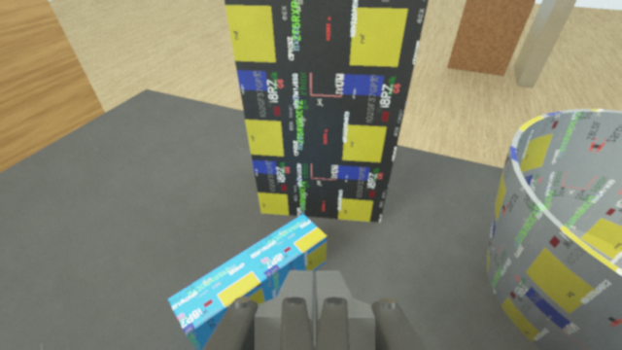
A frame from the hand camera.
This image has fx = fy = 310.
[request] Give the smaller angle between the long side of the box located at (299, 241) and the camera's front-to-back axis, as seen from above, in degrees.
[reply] 51
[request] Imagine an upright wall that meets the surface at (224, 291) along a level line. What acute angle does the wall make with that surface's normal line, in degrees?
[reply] 0
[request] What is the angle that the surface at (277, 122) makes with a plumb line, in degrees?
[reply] 0
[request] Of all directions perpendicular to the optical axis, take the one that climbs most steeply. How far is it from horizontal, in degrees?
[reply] 48
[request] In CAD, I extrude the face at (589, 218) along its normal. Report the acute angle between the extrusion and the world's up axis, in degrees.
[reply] 76
